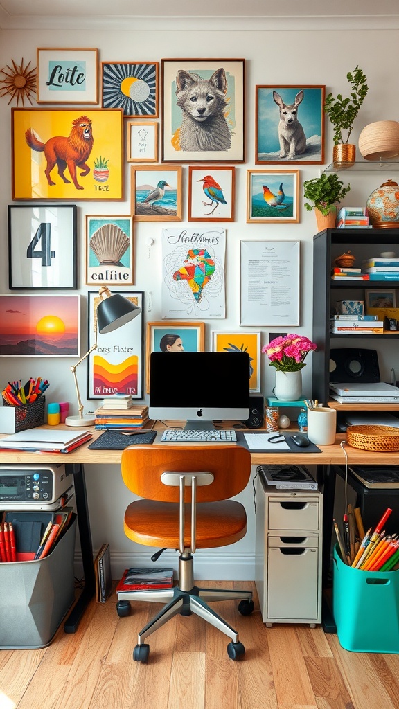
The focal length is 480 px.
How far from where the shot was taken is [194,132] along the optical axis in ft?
7.89

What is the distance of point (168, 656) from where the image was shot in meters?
1.86

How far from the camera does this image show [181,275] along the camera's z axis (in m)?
2.44

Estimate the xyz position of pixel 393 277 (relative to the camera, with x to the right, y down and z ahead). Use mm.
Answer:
(881, -351, 2193)

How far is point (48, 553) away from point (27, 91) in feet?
7.17

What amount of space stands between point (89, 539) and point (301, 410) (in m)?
1.19

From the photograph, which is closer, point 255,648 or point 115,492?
point 255,648

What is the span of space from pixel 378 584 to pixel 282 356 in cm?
102

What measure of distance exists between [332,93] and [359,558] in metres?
2.15

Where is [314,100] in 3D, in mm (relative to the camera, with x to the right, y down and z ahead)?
(570, -1254, 2381)

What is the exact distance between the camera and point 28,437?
203 cm

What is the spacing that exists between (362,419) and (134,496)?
122 cm

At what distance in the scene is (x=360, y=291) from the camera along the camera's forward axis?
7.96 feet

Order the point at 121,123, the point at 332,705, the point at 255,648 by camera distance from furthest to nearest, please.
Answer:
1. the point at 121,123
2. the point at 255,648
3. the point at 332,705

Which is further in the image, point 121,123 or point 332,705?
point 121,123

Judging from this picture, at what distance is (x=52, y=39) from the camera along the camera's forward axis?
2391 mm

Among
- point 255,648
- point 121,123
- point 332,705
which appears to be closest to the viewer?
point 332,705

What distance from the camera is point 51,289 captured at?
246cm

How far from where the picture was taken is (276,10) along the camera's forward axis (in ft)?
7.53

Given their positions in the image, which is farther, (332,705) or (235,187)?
(235,187)

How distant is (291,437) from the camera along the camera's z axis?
82.8 inches

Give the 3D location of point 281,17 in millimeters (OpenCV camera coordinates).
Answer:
(399, -1637, 2342)

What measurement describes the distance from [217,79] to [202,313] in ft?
3.80
